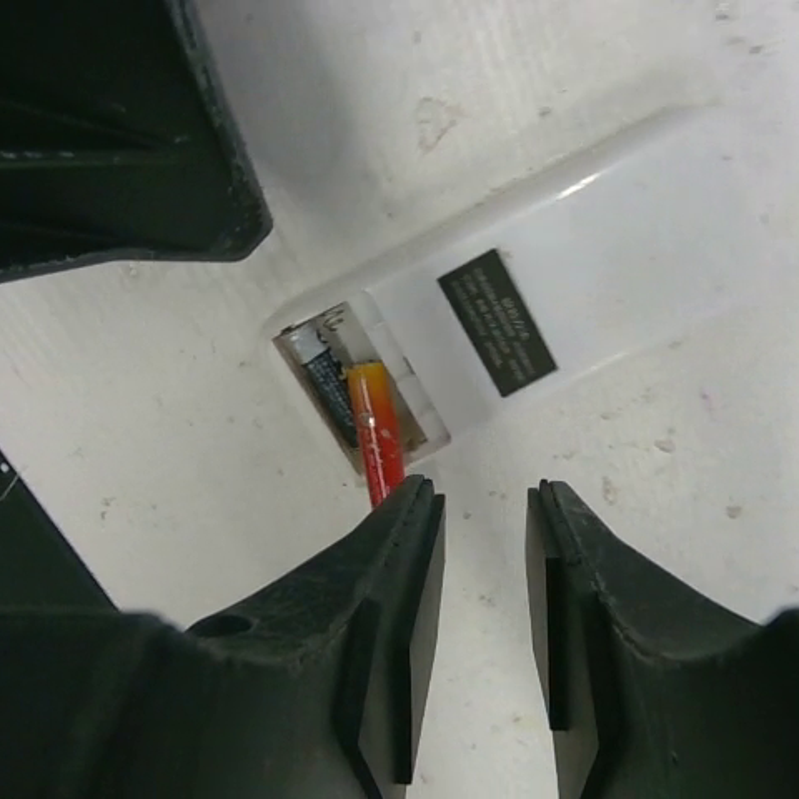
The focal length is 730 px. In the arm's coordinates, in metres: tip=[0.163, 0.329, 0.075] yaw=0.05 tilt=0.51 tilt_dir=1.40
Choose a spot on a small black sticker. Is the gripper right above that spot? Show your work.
Small black sticker: at (485, 300)
Spot straight below the gripper: (463, 401)
Gap right in the image ~ 0.006 m
Gap up in the image ~ 0.028 m
Image right, in the arm's axes = (cos(yaw), sin(yaw)) = (cos(0.05), sin(0.05)) = (0.999, 0.050)
Image up, in the arm's axes = (-sin(yaw), cos(yaw)) = (-0.050, 0.999)
Move = gap right * image right + gap up * image up = 0.006 * (0.999, 0.050) + 0.028 * (-0.050, 0.999) = (0.005, 0.028) m
Goal = tip + move = (0.163, 0.329) + (0.005, 0.028) = (0.168, 0.357) m
Length of the move = sqrt(0.005**2 + 0.028**2) = 0.028 m
Lined up (within 0.02 m)? 0.028 >= 0.02, so no
